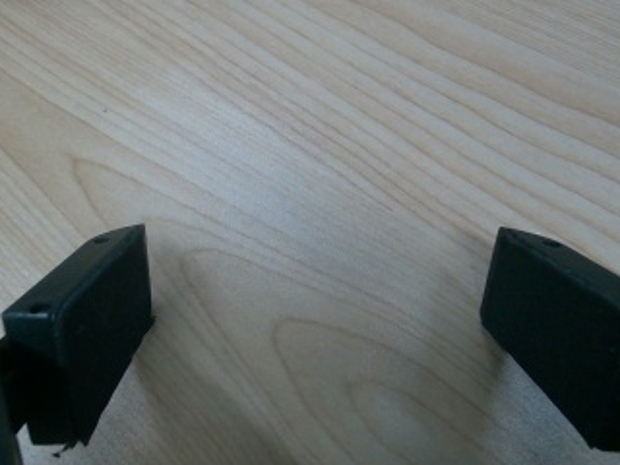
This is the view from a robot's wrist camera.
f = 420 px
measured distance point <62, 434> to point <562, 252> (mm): 88
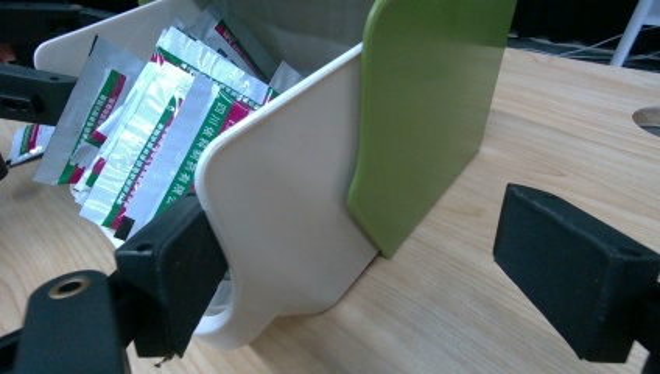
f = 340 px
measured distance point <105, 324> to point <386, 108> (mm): 95
